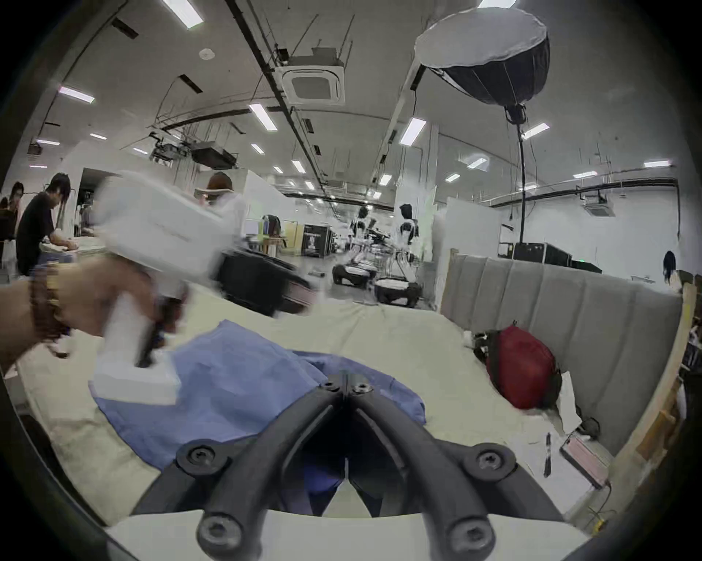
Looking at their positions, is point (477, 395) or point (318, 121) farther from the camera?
point (318, 121)

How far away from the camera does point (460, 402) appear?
0.383 meters

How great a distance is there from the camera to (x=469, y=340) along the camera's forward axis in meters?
0.685

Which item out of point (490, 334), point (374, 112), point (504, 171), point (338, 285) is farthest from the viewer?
point (504, 171)

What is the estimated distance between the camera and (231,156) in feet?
18.433

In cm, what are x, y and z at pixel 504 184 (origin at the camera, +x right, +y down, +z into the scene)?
(581.9, -366.1, 595.4)

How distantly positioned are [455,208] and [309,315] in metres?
2.978

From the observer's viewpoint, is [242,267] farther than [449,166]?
No

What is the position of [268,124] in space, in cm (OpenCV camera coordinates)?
(-190.0, -360.2, 367.1)

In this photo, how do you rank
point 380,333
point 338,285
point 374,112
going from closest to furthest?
1. point 380,333
2. point 338,285
3. point 374,112

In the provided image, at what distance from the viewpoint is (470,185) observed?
6311 millimetres

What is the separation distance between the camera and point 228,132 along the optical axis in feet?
17.231

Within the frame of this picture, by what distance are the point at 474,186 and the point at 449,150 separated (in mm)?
1655

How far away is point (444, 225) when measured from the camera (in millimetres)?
3060

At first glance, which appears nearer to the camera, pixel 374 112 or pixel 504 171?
pixel 374 112

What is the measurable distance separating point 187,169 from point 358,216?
6656 mm

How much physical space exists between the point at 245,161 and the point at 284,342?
8.377 m

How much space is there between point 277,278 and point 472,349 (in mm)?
760

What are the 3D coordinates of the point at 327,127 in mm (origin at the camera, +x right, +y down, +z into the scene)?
(-800, -5109, 5698)

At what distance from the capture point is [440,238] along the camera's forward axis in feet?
10.289

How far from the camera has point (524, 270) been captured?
554 mm

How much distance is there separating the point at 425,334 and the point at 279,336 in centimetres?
55.0

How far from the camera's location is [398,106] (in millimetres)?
3524
